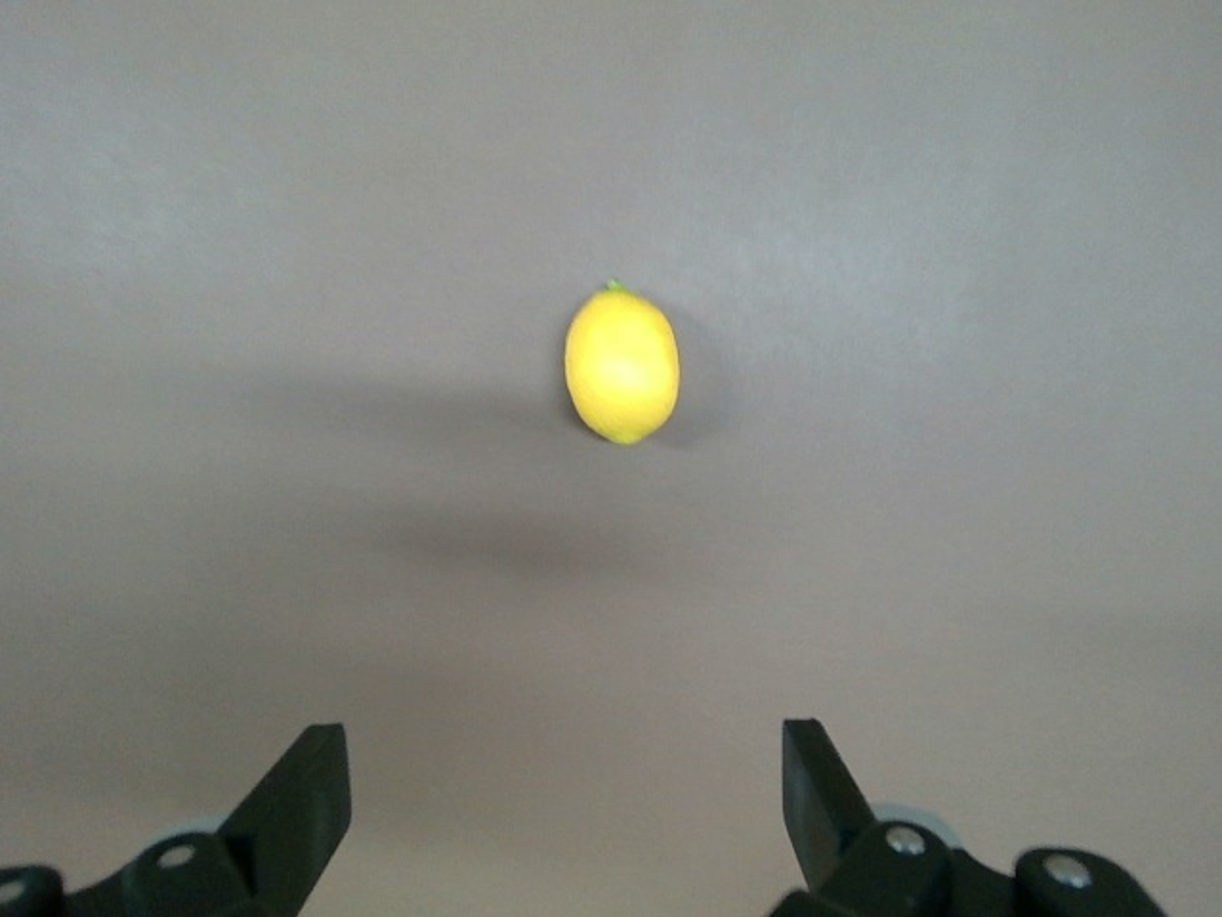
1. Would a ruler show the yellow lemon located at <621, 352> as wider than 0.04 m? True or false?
true
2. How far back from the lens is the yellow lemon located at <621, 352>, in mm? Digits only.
384
